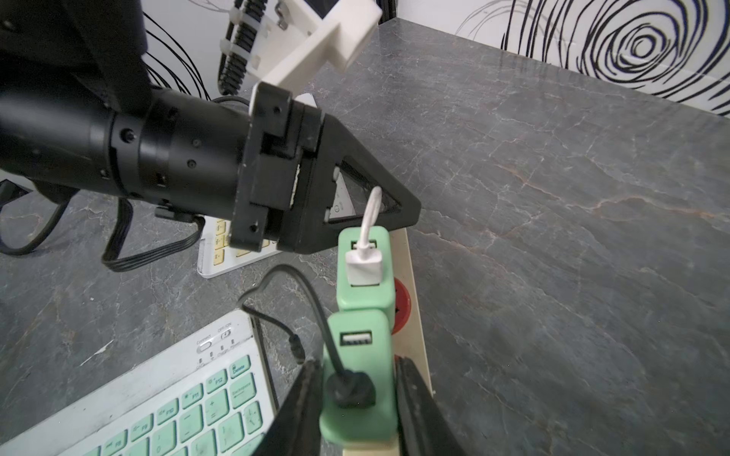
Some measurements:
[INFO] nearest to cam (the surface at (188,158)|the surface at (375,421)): surface at (375,421)
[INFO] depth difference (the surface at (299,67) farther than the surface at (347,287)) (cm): 2.2
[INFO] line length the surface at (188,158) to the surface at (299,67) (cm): 6.8
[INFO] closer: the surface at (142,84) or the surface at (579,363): surface at (142,84)
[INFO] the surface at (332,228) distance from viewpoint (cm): 13.6
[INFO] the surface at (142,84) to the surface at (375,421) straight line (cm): 15.0
